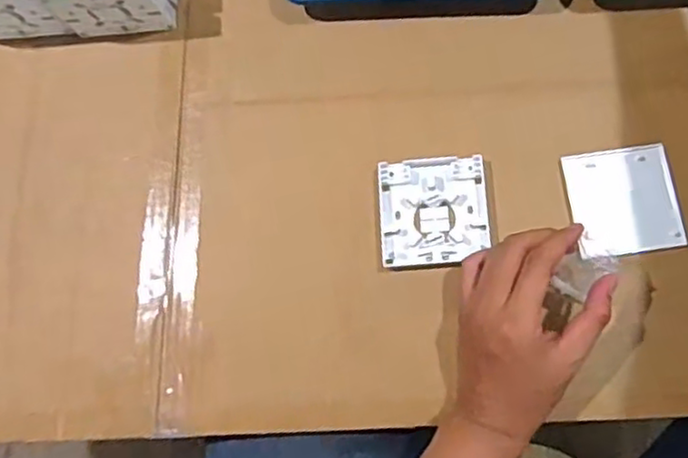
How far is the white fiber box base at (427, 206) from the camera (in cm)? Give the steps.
Endpoints: (377, 211), (490, 211)
Physical size ≈ 9.3 cm
Apparent size = 490 - 377 = 113 px
Focal length ≈ 670 px
Distance from the camera = focal length * physical size / apparent size = 670 * 9.3 / 113 = 55.1 cm
